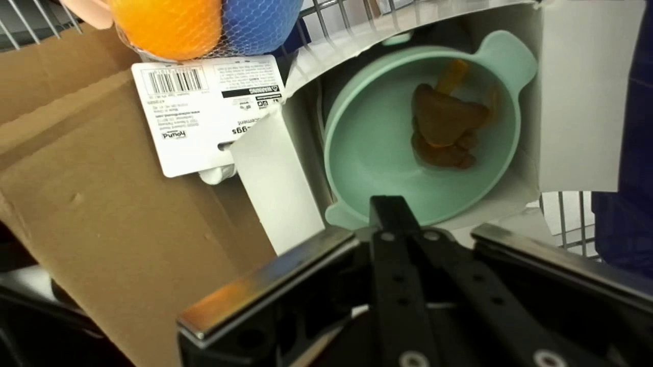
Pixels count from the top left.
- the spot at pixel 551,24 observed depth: 7.5 inches.
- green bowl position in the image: 375,163
